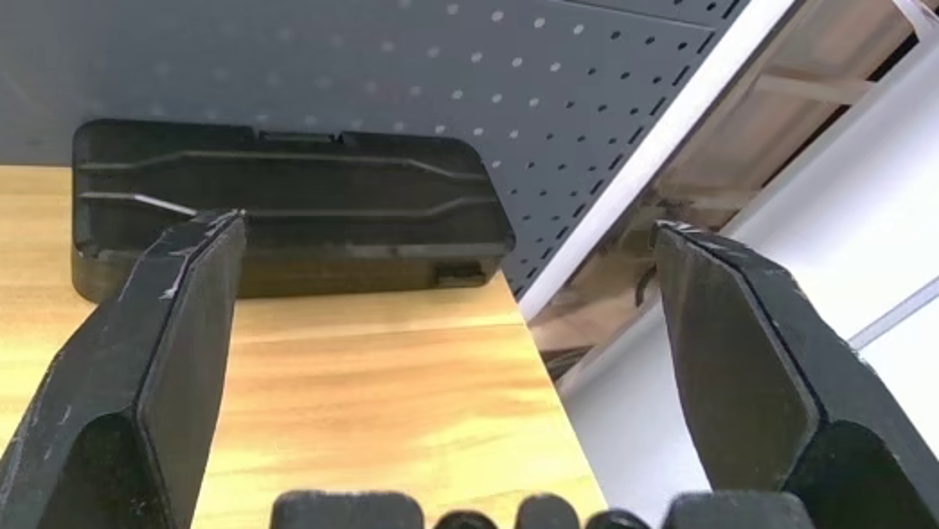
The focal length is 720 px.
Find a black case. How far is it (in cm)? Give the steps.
Pixel: (286, 211)
Opposite edges: (72, 210), (502, 210)
Size in the image = 502 - 72 = 430 px
Real size ≈ 19.4 cm
Distance from the camera = focal length × real size / size in the image = 720 × 19.4 / 430 = 32.5 cm
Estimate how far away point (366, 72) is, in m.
0.334
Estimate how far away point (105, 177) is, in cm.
29.1
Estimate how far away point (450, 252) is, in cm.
33.1
